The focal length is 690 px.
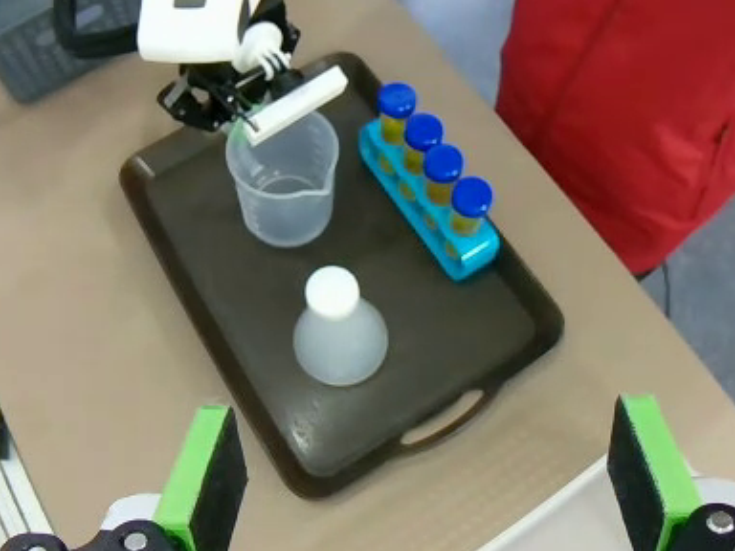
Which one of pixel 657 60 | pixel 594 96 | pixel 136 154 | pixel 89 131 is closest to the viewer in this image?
pixel 657 60

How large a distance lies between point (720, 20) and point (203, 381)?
537mm

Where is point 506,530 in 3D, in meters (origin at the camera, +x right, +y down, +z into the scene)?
(0.116, 0.223, 0.566)

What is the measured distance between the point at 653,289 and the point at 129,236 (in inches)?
51.72

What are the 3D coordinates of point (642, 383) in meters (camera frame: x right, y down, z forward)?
(0.255, 0.105, 0.612)

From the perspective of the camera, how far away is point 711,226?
5.420 ft

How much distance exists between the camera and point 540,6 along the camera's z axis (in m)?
0.62

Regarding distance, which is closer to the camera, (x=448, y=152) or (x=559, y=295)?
(x=448, y=152)

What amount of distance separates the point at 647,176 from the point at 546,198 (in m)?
0.11

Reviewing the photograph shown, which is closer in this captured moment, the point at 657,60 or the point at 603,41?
the point at 657,60

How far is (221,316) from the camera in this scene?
641 millimetres

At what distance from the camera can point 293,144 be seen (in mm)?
624

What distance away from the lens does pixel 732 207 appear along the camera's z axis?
1671mm

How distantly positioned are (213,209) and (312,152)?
13.0 cm

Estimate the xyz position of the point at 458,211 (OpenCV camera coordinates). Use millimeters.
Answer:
(74, -52, 560)

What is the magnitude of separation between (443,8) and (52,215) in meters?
1.57

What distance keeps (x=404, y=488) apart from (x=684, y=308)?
4.075ft

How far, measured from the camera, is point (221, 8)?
399 mm

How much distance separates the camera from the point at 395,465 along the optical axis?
56.6 centimetres

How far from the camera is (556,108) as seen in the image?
68.1 centimetres

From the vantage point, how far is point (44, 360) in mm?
631

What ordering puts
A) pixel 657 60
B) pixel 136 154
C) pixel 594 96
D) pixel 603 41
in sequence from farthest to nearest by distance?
pixel 136 154
pixel 594 96
pixel 603 41
pixel 657 60

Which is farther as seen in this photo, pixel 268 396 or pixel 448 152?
pixel 268 396
